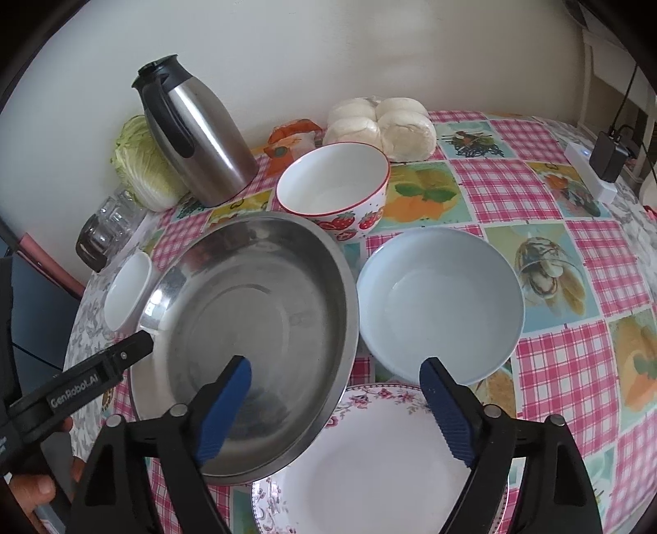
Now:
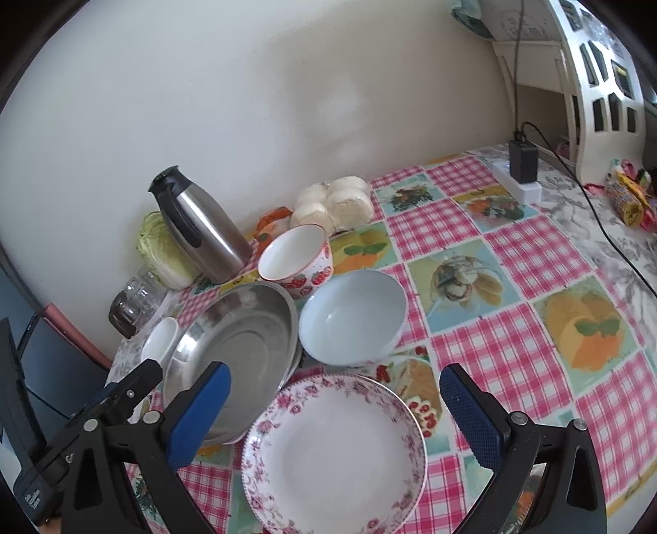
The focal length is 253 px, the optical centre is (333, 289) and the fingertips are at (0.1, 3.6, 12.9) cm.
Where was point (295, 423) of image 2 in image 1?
[327, 440]
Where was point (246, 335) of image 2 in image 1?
[250, 291]
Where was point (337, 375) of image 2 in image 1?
[407, 386]
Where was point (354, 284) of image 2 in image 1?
[437, 246]
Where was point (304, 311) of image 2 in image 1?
[363, 273]
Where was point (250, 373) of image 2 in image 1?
[258, 353]
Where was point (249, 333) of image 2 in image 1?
[255, 289]
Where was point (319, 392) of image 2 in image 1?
[369, 404]
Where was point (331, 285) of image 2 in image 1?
[403, 239]
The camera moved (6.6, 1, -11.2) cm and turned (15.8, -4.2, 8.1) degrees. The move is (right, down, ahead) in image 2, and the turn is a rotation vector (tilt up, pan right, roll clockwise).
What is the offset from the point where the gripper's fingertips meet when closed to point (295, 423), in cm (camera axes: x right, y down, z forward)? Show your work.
Match in image 1: (327, 440)
Lens distortion: significant, but it mostly cancels in the depth
Corrected for the turn = (327, 440) rotated by (-15.8, 4.2, -8.1) degrees = (379, 555)
Parallax in y = 555 - 423 = 132 px
Pixels from centre = 555 - 289 = 266 px
Depth = (focal length * move down - pixels from centre * move ahead) / parallax = (253 * 1 - 266 * (-11.2)) / 132 = (253 - (-2979.2)) / 132 = 3232.2 / 132 = 24.5 cm
Right of the camera ~ -4.1 cm
Down from the camera ~ 14.6 cm
Offset = (right, down, depth) - fingertips = (-4.1, 14.6, 24.5) - (0.1, 3.6, 12.9) = (-4.2, 11.0, 11.6) cm
Would closing now pinch that exact spot? no
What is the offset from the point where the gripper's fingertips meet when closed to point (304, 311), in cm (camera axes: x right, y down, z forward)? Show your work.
Match in image 1: (363, 273)
Lens distortion: small
Corrected for the turn = (363, 273) rotated by (-15.8, 4.2, -8.1) degrees = (385, 338)
Parallax in x = 385 - 304 = 81 px
Pixels from centre = 385 - 333 = 52 px
Depth = (focal length * move right - pixels from centre * move ahead) / parallax = (253 * 6.6 - 52 * (-11.2)) / 81 = (1669.8 - (-582.4)) / 81 = 2252.2 / 81 = 27.8 cm
Right of the camera = (x - centre x) * depth / focal length = (304 - 333) * 27.8 / 253 = -3.2 cm
Down from the camera = (y - centre y) * depth / focal length = (311 - 289) * 27.8 / 253 = 2.4 cm
Offset = (right, down, depth) - fingertips = (-3.2, 2.4, 27.8) - (0.1, 3.6, 12.9) = (-3.3, -1.2, 14.9) cm
Would closing now pinch that exact spot? no
